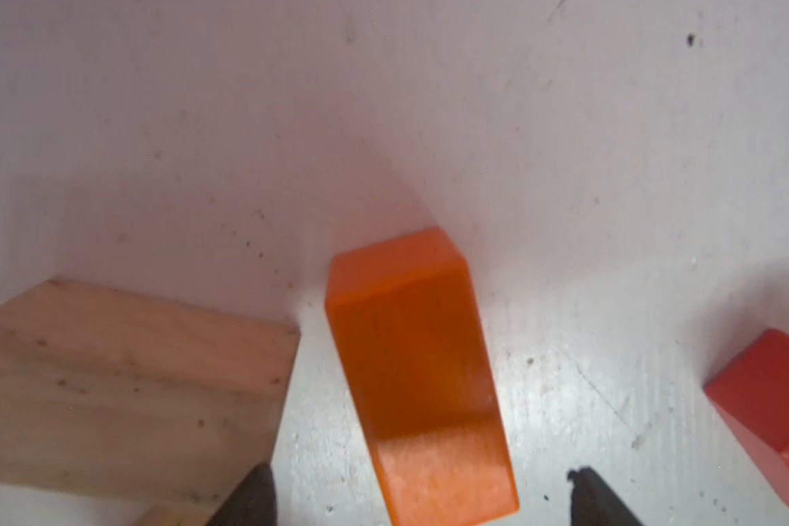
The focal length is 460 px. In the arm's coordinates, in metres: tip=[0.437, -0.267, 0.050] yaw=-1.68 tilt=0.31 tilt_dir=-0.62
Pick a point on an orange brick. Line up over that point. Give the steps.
Orange brick: pixel (420, 391)
Spot straight below the gripper: (413, 469)
Gap right in the image: about 0.001 m
Gap up in the image: about 0.018 m
Image right, in the arm's axes = (cos(yaw), sin(yaw)) = (cos(-1.68), sin(-1.68)) = (-0.109, -0.994)
Image up, in the arm's axes = (-sin(yaw), cos(yaw)) = (0.994, -0.109)
Move = gap right * image right + gap up * image up = 0.001 * (-0.109, -0.994) + 0.018 * (0.994, -0.109) = (0.018, -0.003) m
New position = tip + move = (0.437, -0.267) + (0.018, -0.003) = (0.455, -0.270) m
Length of the move = sqrt(0.018^2 + (-0.003)^2) = 0.018 m
Lined up before the move (within 0.02 m)? 0.018 < 0.02, so yes
